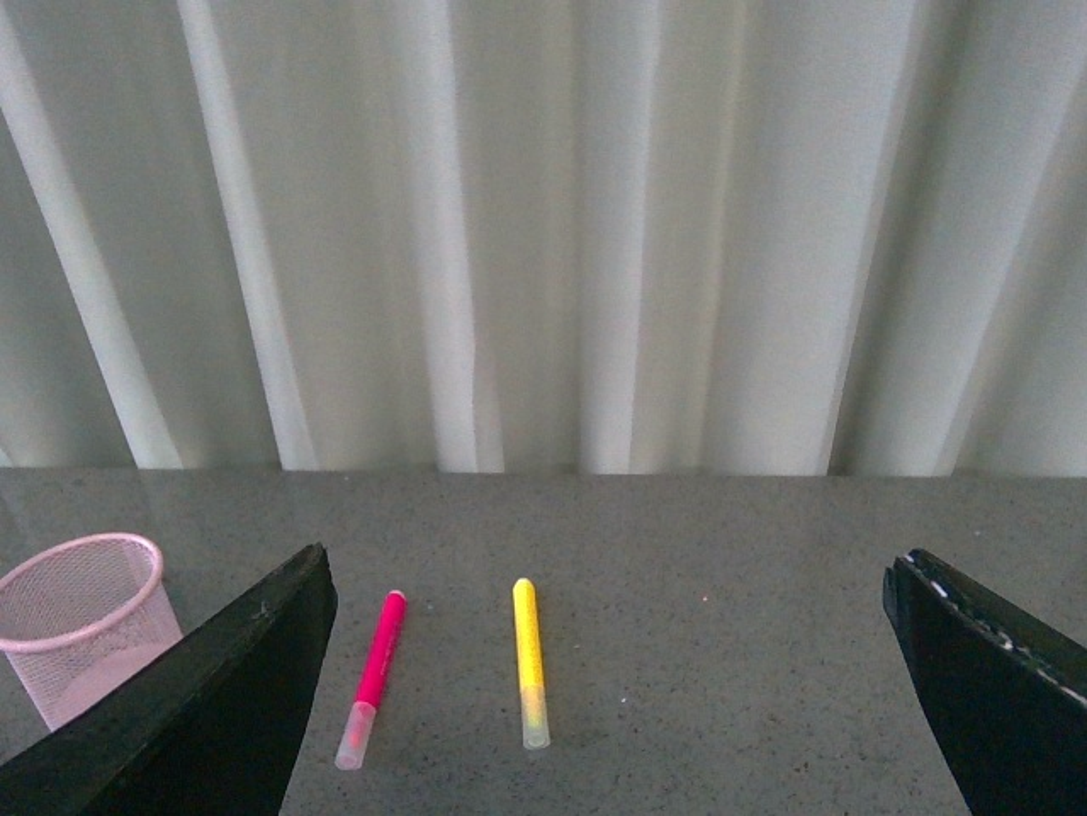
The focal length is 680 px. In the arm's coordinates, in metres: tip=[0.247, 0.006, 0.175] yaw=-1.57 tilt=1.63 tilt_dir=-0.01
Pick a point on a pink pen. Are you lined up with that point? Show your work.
Pink pen: pixel (371, 684)
Where the gripper would land, going straight down: below the picture
Gap right in the picture: about -0.124 m
Gap up in the picture: about 0.223 m
Picture right, in the arm's axes = (cos(yaw), sin(yaw)) = (cos(-1.57), sin(-1.57)) = (0.001, -1.000)
Picture up, in the arm's axes = (-sin(yaw), cos(yaw)) = (1.000, 0.001)
Move = gap right * picture right + gap up * picture up = -0.124 * (0.001, -1.000) + 0.223 * (1.000, 0.001) = (0.223, 0.124) m
Target = tip + move = (0.247, 0.006) + (0.223, 0.124) = (0.470, 0.130) m
Length of the move = sqrt(0.223^2 + 0.124^2) = 0.255 m
Lined up (within 0.02 m)? 0.255 >= 0.02, so no
